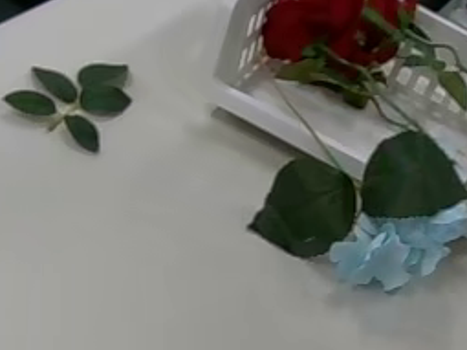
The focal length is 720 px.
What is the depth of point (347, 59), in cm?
82.3
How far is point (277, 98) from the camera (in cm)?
79.4
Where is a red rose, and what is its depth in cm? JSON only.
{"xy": [286, 30], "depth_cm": 79.0}
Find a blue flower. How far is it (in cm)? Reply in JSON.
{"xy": [387, 253], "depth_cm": 61.4}
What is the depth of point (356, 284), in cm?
63.7
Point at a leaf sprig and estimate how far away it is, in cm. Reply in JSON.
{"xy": [97, 90], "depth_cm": 68.6}
